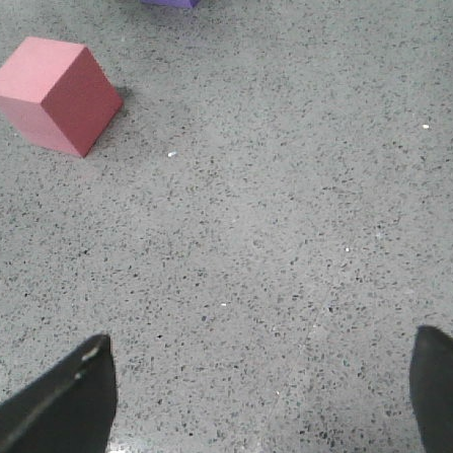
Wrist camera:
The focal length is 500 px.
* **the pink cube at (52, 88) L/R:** left
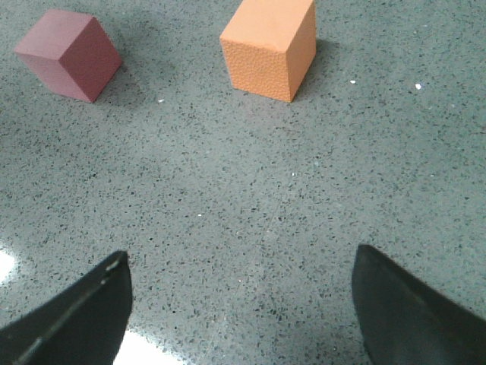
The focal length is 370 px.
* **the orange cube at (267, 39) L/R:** right
